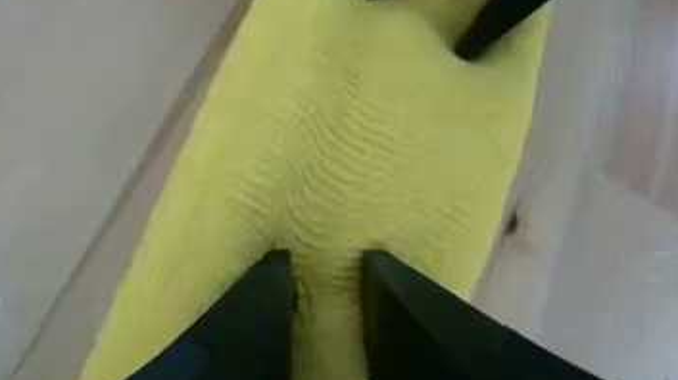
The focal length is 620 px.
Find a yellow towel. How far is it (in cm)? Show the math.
Position in the image: (352, 156)
Endpoints: (214, 86), (502, 209)
Size in pixels = sqrt((502 - 214)^2 + (209 - 86)^2) = 313 px
Real size: about 5.3 cm
Depth = focal length * real size / size in pixels = 620 * 5.3 / 313 = 10.5 cm
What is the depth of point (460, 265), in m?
0.102
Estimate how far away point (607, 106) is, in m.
0.116
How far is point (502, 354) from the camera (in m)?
0.067
